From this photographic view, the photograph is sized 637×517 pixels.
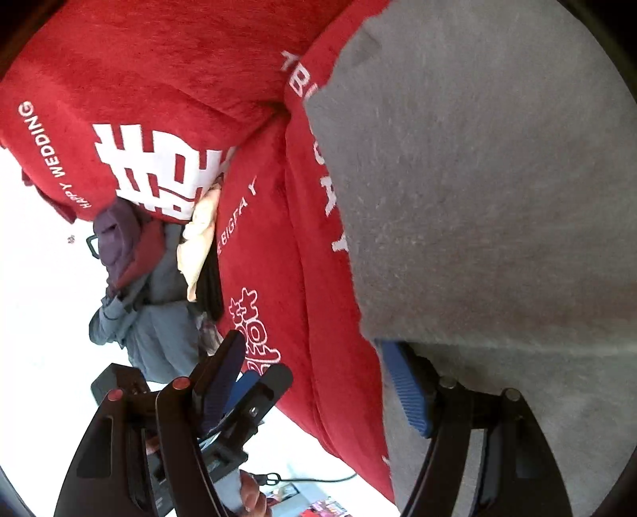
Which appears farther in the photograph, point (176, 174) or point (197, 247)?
point (197, 247)

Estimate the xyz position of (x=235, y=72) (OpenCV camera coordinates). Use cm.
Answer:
(-7.9, -20.1, 17.8)

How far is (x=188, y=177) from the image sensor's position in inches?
15.93

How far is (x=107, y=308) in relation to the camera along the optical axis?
502mm

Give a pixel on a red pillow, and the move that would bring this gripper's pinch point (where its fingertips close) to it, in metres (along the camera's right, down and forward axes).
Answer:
(131, 151), offset (-0.319, -0.246, 0.174)

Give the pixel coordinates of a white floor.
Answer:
(40, 318)

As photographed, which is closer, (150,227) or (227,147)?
(227,147)

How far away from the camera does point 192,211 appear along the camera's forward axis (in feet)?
1.784

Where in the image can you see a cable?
(319, 479)

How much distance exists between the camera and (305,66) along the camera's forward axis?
175mm

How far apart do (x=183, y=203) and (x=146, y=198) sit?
106 mm

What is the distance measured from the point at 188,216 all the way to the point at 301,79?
484mm

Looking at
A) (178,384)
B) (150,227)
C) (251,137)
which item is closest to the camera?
(178,384)

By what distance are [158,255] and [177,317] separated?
0.619ft

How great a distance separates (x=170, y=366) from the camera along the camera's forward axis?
1.907ft

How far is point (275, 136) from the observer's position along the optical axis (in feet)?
0.890

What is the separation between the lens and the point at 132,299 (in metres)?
0.529

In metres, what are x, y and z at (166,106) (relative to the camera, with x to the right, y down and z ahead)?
(-0.193, -0.216, 0.224)

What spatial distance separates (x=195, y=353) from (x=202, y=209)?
0.394 metres

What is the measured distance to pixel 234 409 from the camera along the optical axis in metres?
0.164
